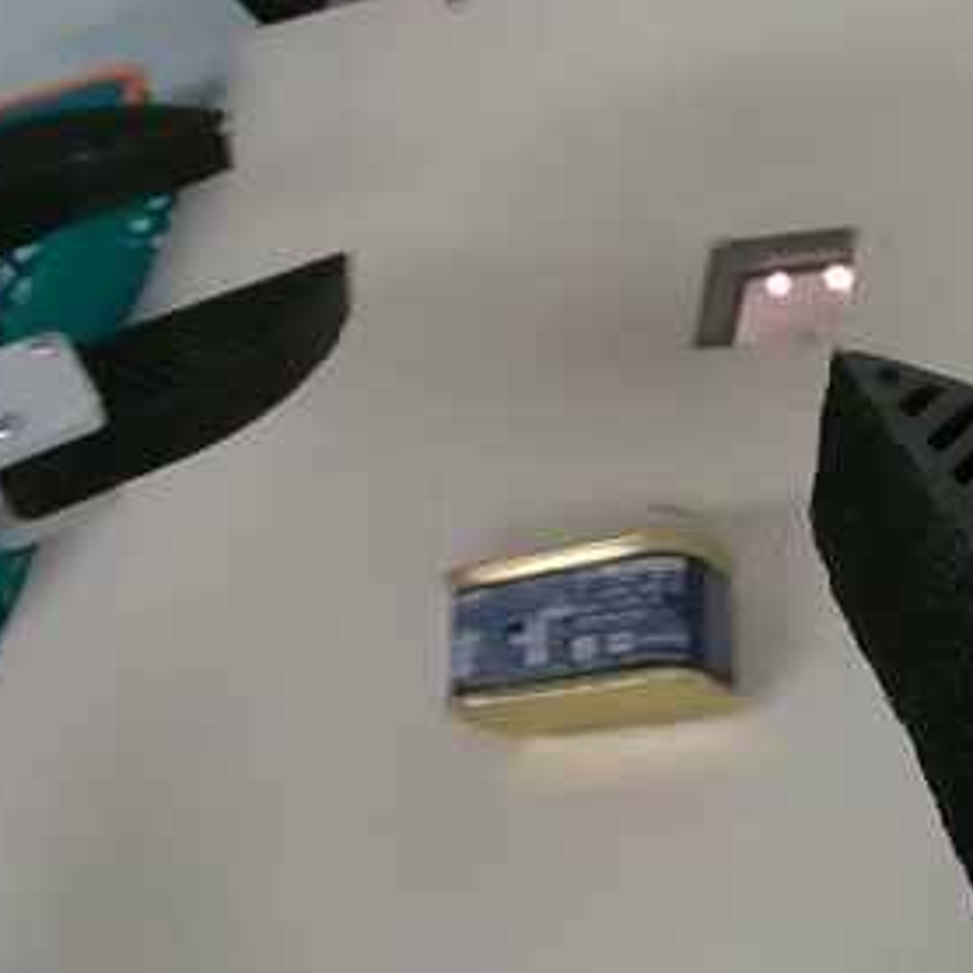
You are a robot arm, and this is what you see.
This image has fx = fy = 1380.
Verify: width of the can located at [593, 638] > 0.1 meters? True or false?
False.
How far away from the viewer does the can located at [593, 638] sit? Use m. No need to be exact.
0.45 meters from the camera.
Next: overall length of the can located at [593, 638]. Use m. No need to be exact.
Best guess, 0.10 meters.
